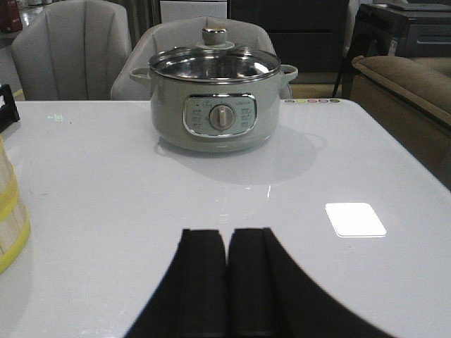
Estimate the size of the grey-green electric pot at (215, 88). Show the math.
True size ≈ 25.5 cm
Edges: (149, 61), (276, 126)
Apparent size = sqrt((276 - 149)^2 + (126 - 61)^2) = 143 px
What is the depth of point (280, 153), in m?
0.63
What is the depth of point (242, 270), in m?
0.09
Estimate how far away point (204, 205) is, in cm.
48.9
